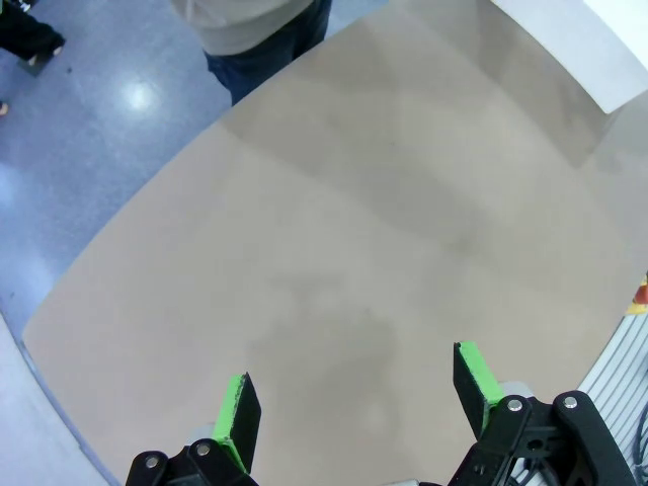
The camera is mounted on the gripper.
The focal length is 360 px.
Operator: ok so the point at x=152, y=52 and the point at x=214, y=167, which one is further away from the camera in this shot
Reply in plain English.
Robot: The point at x=152, y=52 is deeper.
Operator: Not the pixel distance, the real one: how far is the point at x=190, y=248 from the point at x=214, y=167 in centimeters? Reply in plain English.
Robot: Just about 10.5 centimetres.
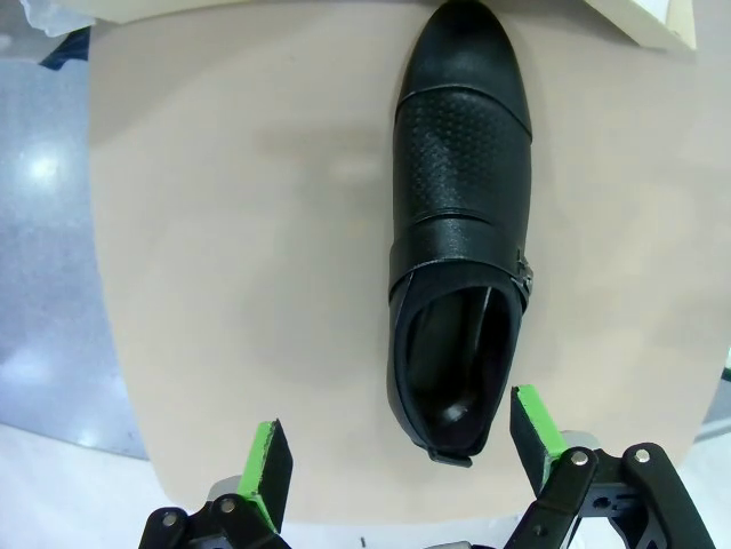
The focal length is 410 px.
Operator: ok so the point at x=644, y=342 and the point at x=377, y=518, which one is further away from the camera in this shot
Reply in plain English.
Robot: The point at x=377, y=518 is deeper.
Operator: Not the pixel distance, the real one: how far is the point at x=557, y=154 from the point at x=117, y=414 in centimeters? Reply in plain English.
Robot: Just about 165.7 centimetres.
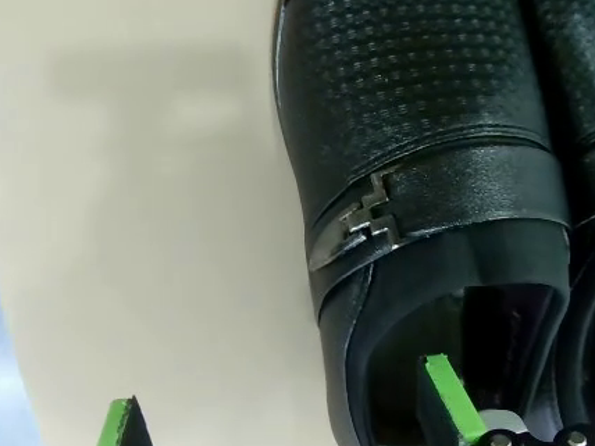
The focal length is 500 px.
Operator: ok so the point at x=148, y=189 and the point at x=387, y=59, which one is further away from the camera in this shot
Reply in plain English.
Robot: The point at x=148, y=189 is deeper.
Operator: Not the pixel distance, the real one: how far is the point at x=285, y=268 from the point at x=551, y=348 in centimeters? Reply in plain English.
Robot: Just about 11.6 centimetres.
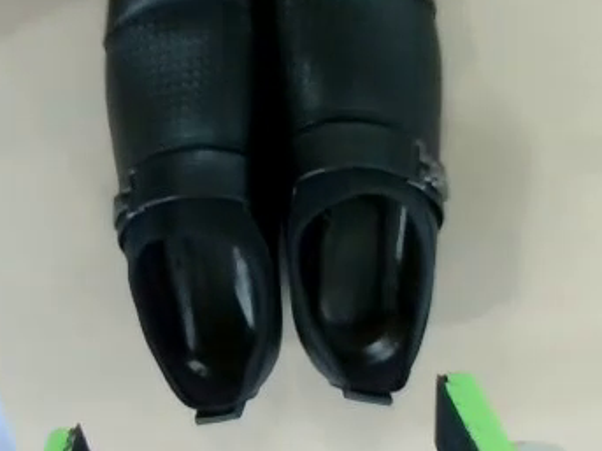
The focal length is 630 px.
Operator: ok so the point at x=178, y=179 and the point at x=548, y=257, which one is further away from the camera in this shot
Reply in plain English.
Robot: The point at x=548, y=257 is deeper.
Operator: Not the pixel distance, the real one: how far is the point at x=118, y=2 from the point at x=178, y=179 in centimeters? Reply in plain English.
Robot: Just about 10.1 centimetres.
